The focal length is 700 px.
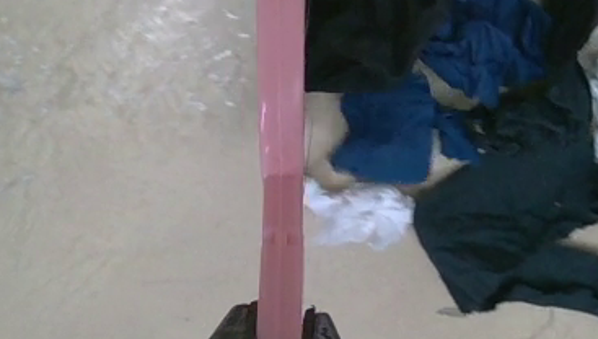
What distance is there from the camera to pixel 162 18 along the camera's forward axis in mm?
278

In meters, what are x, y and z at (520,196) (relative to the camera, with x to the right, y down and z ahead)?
(0.092, 0.011, 0.287)

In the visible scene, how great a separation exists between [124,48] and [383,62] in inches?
4.30

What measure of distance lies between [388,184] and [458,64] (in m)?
0.067

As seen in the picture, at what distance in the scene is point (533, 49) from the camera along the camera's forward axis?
0.819 feet

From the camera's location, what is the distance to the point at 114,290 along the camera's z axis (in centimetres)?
35.5

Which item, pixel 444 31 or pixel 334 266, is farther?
pixel 334 266

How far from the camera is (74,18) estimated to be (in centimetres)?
28.4

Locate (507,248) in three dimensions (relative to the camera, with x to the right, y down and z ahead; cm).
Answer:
(9.0, 3.4, 29.7)

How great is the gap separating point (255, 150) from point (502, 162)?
0.103 m

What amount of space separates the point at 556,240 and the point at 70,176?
8.57 inches

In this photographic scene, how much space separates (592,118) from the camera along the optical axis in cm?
26.5

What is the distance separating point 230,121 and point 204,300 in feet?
0.336

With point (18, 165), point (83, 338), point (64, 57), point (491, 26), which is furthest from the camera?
point (83, 338)

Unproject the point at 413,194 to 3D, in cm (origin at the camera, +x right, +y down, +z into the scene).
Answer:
(4.9, 1.1, 30.0)

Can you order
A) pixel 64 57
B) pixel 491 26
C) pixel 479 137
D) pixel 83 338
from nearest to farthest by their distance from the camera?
pixel 491 26 < pixel 479 137 < pixel 64 57 < pixel 83 338

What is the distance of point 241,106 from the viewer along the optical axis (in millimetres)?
292

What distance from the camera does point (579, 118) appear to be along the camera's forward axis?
0.852ft

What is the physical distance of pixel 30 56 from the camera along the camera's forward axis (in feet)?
0.969

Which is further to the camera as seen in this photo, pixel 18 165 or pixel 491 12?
pixel 18 165

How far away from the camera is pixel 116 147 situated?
311 millimetres

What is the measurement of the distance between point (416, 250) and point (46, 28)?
0.182m

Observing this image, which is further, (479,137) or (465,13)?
(479,137)
